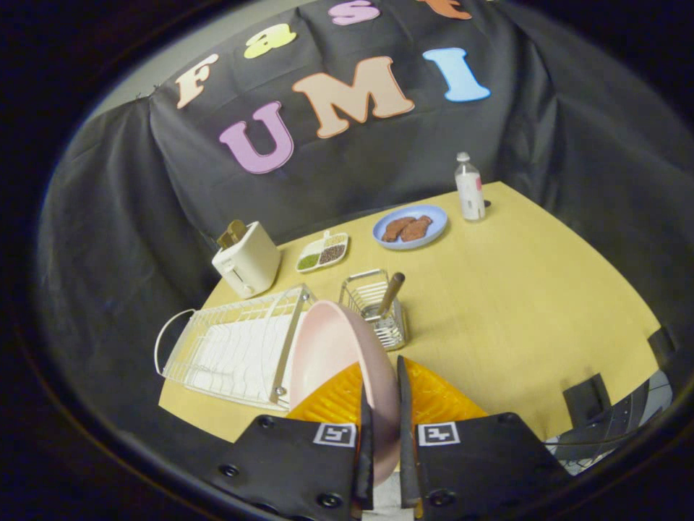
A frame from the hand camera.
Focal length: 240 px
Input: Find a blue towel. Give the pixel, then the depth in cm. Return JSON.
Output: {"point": null, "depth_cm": null}
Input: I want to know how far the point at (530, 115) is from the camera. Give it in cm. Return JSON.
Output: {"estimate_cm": 47.4}
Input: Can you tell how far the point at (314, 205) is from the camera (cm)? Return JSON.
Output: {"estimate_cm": 93.7}
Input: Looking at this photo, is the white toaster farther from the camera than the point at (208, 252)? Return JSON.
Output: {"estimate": false}
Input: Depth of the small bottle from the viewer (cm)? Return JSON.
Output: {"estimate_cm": 45.9}
